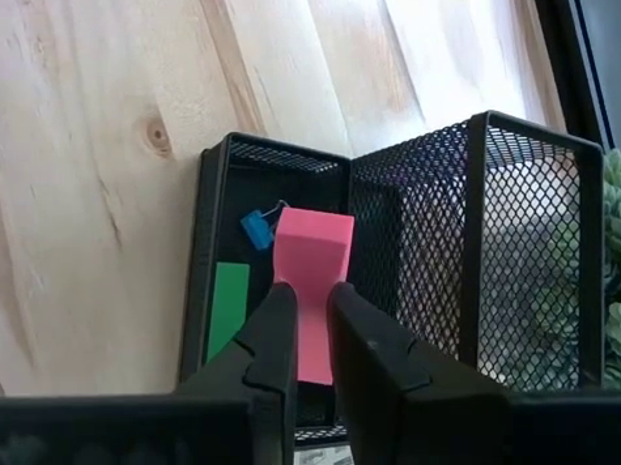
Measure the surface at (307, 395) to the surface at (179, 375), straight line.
Somewhere around 5.4 centimetres.
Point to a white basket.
This photo doesn't show any white basket.
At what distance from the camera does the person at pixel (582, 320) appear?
I'd need a view that shows the person, and this one doesn't.
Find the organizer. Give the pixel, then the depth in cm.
(255, 166), 18.0 centimetres
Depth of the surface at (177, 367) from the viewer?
The depth is 16.7 centimetres.
